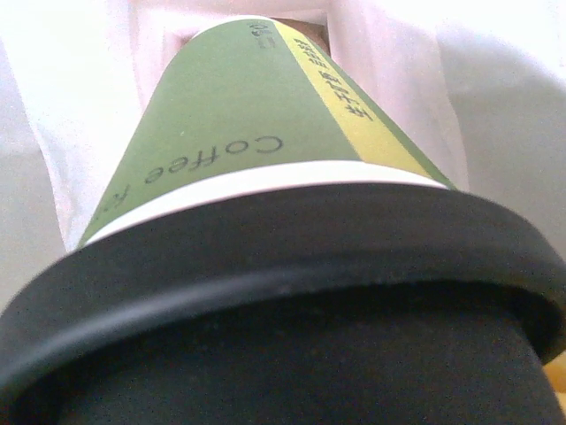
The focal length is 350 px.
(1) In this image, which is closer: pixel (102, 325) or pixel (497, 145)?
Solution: Pixel (102, 325).
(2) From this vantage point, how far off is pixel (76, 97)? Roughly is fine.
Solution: 30 cm.
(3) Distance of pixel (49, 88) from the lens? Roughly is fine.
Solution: 30 cm.
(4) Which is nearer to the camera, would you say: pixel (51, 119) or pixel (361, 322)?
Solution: Pixel (361, 322).
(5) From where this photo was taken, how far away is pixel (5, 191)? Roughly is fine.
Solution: 31 cm.
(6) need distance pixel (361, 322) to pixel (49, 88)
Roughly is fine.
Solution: 35 cm.
